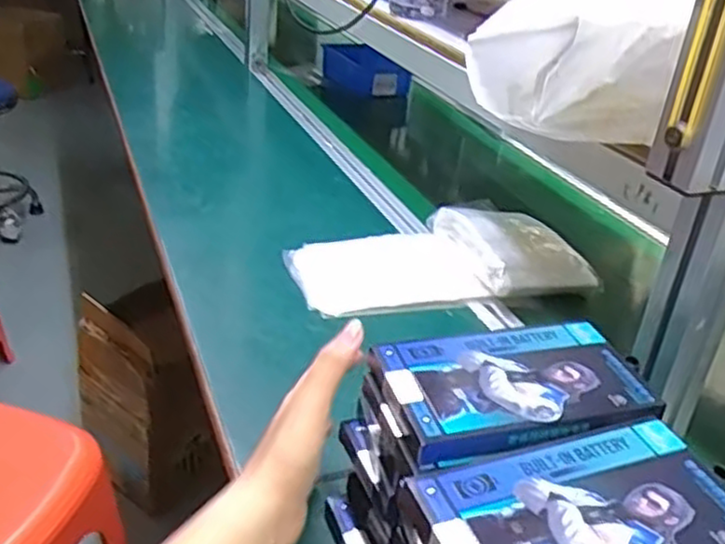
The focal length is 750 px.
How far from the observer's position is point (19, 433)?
1019 mm

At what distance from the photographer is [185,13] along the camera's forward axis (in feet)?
8.067

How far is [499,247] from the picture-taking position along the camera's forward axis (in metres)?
0.823

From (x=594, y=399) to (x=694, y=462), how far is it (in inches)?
2.69

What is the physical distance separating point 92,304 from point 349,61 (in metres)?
0.683

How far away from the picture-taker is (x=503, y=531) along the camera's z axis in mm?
365

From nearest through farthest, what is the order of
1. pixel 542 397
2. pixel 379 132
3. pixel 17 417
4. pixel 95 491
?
1. pixel 542 397
2. pixel 95 491
3. pixel 17 417
4. pixel 379 132

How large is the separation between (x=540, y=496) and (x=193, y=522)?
0.605 ft

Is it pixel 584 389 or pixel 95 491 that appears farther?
pixel 95 491

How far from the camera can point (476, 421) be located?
43.6 centimetres

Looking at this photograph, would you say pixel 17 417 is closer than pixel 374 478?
No

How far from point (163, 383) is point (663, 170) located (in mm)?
1002

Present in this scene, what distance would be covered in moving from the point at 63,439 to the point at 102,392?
1.330ft

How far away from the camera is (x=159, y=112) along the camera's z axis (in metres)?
2.481

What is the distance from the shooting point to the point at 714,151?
45.2 centimetres

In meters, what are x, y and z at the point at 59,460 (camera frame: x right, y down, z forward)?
(-0.388, 0.242, 0.955)

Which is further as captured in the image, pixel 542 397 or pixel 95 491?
pixel 95 491

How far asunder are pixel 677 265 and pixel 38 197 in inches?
90.35

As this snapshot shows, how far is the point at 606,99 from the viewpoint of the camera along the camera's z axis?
539mm

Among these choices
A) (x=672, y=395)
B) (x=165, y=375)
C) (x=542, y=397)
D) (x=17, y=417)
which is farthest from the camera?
(x=165, y=375)

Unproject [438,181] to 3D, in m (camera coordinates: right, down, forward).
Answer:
(0.160, -0.192, 1.574)

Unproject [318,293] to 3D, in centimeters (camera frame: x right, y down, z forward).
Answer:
(-4.7, 2.3, 79.2)

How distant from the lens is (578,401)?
456mm
